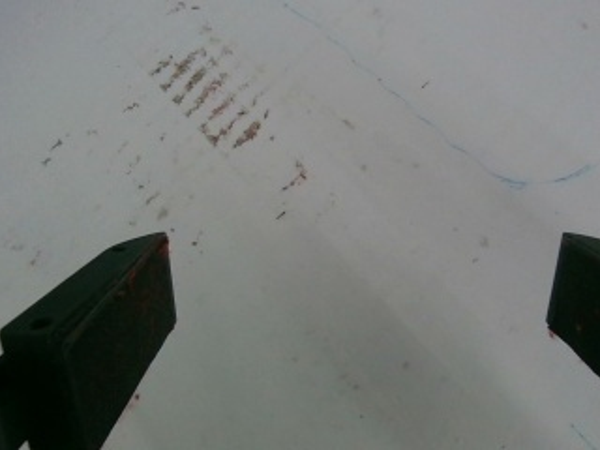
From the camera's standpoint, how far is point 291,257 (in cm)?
22.2

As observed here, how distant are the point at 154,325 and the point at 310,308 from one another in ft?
0.442

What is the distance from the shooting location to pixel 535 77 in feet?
0.700

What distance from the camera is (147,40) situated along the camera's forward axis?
0.285 m

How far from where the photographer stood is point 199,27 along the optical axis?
27.6cm

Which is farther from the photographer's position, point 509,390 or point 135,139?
point 135,139

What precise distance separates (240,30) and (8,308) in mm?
226

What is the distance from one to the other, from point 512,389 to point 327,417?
0.088 meters

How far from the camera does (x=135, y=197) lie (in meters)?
0.255

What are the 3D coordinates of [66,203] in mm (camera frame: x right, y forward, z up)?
(-148, 267, 14)

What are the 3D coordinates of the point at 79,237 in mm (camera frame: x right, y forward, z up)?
(-135, 258, -8)

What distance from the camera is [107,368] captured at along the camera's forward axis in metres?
0.069

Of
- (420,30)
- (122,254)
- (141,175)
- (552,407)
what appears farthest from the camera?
(141,175)

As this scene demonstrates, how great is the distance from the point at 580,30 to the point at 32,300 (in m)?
0.352

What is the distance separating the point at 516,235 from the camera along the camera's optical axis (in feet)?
0.645

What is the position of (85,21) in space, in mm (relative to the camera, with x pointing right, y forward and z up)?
(-156, 304, 148)

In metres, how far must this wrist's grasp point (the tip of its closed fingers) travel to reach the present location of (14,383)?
0.078

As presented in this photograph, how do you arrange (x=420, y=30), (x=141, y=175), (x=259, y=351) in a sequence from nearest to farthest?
(x=259, y=351) → (x=420, y=30) → (x=141, y=175)

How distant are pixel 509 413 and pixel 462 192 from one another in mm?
107

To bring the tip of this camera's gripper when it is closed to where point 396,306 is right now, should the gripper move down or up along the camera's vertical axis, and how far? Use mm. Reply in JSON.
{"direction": "down", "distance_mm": 35}

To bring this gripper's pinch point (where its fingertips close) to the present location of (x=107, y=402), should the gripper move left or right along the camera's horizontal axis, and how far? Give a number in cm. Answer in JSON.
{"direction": "left", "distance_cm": 4.7}

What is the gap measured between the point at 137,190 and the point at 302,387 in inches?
6.04

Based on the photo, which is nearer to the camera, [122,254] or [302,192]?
[122,254]

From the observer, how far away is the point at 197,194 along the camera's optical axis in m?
0.246

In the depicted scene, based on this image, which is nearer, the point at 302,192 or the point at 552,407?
the point at 552,407

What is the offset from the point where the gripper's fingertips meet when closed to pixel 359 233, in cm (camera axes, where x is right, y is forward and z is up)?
(1.7, 10.5, 0.2)

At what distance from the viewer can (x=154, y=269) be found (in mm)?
84
